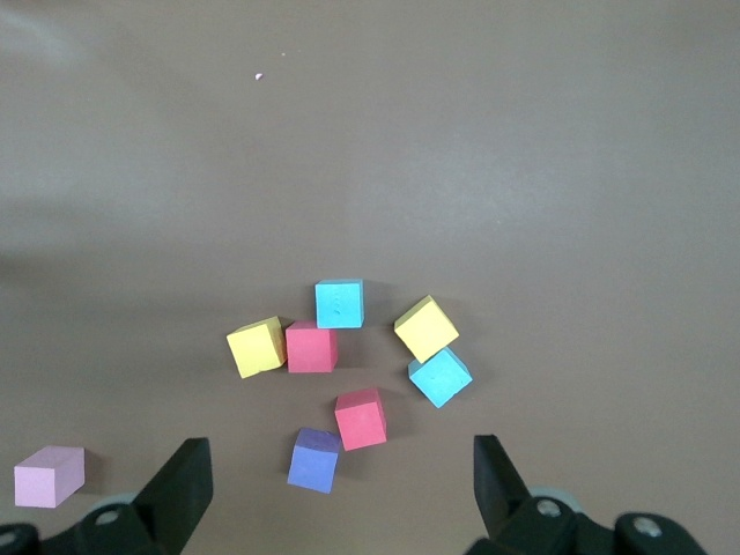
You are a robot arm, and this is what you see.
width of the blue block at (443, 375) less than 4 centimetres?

No.

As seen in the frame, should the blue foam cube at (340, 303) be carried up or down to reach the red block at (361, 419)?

down

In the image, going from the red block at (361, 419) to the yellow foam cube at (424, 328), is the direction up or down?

up

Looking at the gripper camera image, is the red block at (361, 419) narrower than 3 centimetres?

No.

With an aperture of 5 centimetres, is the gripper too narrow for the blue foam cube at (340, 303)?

Yes.

